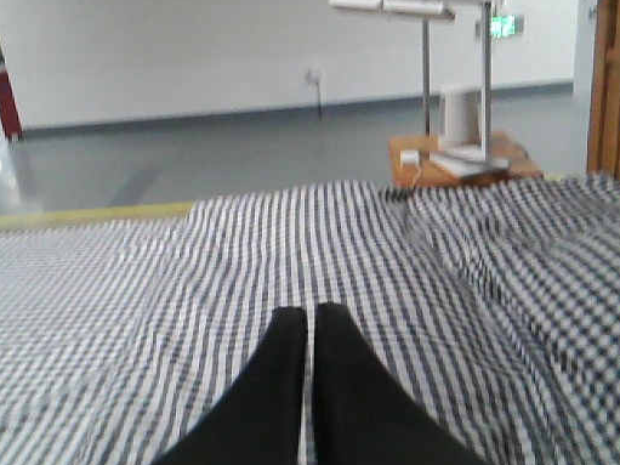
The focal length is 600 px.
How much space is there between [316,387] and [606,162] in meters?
1.525

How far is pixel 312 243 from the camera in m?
1.137

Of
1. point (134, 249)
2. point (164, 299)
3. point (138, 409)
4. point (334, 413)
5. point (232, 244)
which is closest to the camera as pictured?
point (334, 413)

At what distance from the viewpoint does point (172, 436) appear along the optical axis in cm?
69.3

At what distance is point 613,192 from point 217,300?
2.926 feet

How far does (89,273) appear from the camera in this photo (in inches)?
51.11

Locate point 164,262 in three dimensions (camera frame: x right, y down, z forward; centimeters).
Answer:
(-28.9, 6.1, 120.8)

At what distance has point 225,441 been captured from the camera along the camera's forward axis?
0.075 meters

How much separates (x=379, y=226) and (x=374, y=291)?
25.9cm

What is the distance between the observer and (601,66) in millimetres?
1385

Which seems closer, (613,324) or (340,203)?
(613,324)

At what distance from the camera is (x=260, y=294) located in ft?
3.266

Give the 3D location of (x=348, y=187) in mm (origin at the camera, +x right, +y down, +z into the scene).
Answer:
(94, -105, 1410)

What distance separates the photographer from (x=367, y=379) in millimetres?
89

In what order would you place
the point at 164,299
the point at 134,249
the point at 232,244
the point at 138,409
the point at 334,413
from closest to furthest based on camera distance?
1. the point at 334,413
2. the point at 138,409
3. the point at 164,299
4. the point at 232,244
5. the point at 134,249

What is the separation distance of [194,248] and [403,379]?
62.4 cm

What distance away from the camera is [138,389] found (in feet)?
2.598

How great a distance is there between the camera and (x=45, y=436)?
83.3cm

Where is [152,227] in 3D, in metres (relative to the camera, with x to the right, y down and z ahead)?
(-0.396, -0.012, 1.522)

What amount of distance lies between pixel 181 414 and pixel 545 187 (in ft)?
3.334

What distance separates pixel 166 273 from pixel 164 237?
0.326 metres

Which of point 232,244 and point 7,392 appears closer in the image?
point 7,392
